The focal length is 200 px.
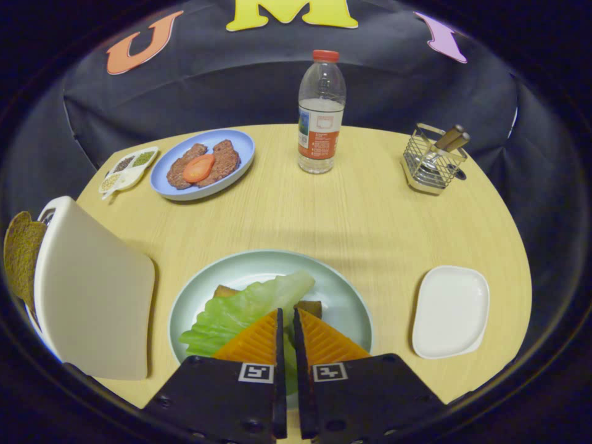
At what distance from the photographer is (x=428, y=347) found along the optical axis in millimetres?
144

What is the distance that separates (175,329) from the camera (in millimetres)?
146

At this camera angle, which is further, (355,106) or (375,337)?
(355,106)

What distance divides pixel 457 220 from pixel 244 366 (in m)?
0.385

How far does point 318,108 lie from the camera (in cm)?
21.6

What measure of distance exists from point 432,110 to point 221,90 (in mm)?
674

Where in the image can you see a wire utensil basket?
(435, 162)

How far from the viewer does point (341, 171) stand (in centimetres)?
33.5

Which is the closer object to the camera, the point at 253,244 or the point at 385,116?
the point at 253,244

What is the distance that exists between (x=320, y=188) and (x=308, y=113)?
13.3 cm

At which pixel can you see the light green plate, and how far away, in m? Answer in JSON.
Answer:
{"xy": [349, 296], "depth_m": 0.177}

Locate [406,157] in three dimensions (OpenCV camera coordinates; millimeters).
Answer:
(212, -142, 317)

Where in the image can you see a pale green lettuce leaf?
(247,306)

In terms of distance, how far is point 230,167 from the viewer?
0.312m

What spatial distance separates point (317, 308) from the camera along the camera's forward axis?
174mm

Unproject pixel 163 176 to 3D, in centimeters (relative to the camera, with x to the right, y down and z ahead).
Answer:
(-25.1, -10.2, 30.7)

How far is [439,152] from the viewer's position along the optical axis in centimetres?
21.4

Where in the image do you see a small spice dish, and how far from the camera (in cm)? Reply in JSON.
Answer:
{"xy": [127, 169], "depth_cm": 31.7}

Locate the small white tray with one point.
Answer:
(450, 312)

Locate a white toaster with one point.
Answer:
[93, 289]

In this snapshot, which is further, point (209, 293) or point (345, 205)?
point (345, 205)

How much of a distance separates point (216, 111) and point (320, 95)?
43.7 centimetres

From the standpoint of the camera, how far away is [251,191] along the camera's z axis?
29.9cm
